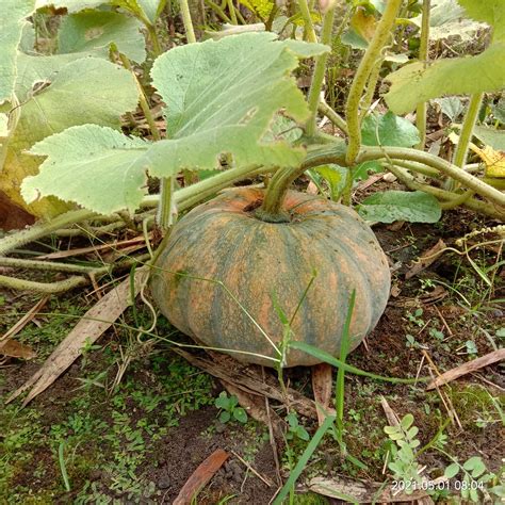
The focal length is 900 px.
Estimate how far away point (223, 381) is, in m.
0.938
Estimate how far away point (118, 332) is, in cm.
100.3
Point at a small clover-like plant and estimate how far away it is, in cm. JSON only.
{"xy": [405, 453], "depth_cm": 80.8}
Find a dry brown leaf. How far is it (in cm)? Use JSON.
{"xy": [249, 379], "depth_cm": 93.2}
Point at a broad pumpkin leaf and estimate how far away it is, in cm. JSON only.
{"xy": [196, 121], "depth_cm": 79.3}
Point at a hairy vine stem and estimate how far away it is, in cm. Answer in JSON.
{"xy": [319, 72], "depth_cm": 91.2}
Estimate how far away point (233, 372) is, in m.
0.940
